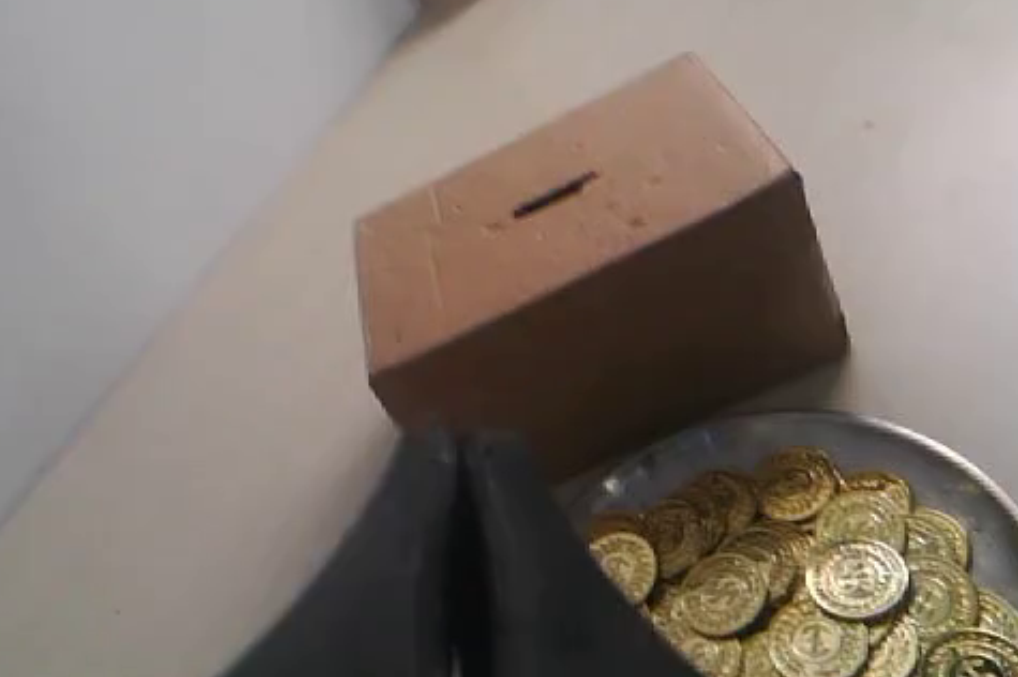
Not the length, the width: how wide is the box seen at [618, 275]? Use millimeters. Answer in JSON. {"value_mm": 191}
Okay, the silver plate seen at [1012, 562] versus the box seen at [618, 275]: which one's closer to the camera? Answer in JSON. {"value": "silver plate"}
